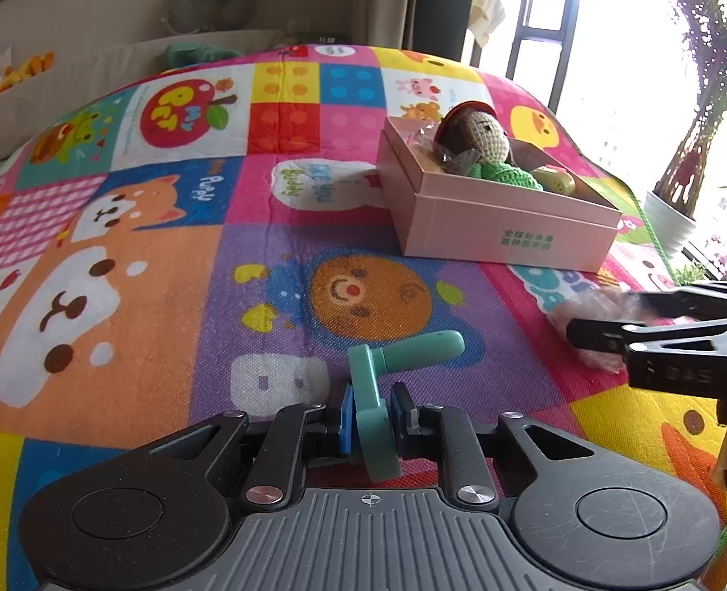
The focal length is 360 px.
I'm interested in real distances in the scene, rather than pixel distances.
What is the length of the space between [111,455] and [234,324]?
0.10 metres

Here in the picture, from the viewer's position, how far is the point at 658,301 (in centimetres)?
18.1

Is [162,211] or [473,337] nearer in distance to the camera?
[473,337]

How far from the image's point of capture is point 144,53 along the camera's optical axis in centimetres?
80.0

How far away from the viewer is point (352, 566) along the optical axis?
4.2cm

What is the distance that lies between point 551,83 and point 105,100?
294.3 cm

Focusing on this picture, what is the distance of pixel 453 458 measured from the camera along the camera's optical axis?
0.236 ft

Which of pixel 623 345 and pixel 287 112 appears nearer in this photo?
pixel 623 345

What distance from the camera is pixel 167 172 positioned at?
0.36 m

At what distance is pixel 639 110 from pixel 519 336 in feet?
8.24

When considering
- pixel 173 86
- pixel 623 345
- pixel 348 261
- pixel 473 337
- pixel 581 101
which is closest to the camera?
pixel 623 345

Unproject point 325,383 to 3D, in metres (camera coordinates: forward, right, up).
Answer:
(0.175, -0.019, -0.043)

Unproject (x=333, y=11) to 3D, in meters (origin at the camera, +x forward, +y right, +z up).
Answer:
(1.024, -0.117, 1.057)

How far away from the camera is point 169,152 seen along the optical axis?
403 millimetres

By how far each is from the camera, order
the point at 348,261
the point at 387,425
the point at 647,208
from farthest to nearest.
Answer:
the point at 647,208
the point at 348,261
the point at 387,425

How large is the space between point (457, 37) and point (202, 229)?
3.739 feet

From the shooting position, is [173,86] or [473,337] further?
[173,86]

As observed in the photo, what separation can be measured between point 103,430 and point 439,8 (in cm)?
124.7

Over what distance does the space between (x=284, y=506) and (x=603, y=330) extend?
0.591 feet

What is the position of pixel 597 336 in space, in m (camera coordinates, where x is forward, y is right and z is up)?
(0.167, 0.129, -0.022)

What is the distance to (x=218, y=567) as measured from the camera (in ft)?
0.13

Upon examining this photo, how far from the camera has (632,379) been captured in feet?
0.40

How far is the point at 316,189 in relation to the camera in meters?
0.35
